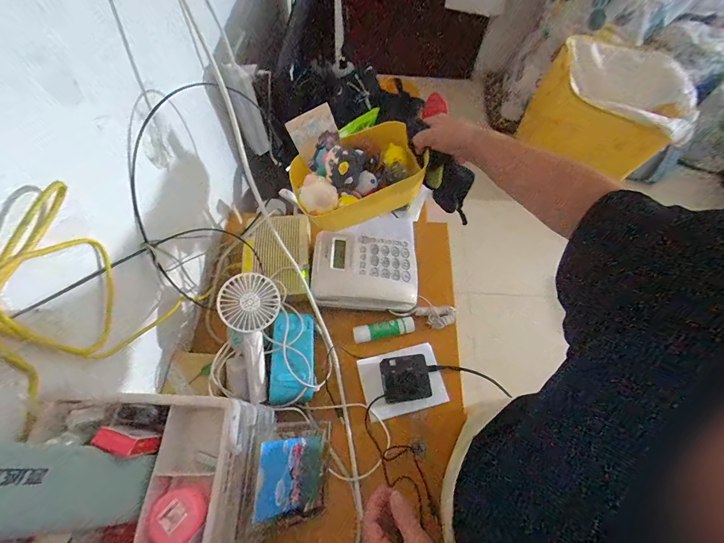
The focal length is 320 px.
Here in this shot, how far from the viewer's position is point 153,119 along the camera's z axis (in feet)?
1.51

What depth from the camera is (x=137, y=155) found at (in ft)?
1.43

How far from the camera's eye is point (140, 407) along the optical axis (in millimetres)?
316

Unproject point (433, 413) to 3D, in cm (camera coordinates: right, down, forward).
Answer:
(12.4, 24.4, 55.5)

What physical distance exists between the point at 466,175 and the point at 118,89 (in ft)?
1.64

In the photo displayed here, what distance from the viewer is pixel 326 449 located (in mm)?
523

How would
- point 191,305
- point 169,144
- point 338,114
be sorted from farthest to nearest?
point 338,114, point 191,305, point 169,144

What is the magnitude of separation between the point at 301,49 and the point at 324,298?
92.0 centimetres

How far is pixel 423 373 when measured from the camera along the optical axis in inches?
21.82

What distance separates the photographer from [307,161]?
52.8 centimetres

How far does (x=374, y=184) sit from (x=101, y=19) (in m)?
0.39

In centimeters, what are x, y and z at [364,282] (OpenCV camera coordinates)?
(0.5, 2.2, 61.0)

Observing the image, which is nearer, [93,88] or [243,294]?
[93,88]

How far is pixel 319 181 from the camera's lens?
508mm

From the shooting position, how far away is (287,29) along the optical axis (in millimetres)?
1002

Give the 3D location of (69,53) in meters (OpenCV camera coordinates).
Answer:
(-0.308, -0.229, 0.338)

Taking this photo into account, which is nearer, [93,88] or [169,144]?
[93,88]

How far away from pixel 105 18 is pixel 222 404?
0.46m

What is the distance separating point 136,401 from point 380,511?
285 mm

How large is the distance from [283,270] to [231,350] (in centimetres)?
16.9

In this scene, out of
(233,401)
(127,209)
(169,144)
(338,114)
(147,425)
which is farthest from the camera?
(338,114)

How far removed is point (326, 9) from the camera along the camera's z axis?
1062mm
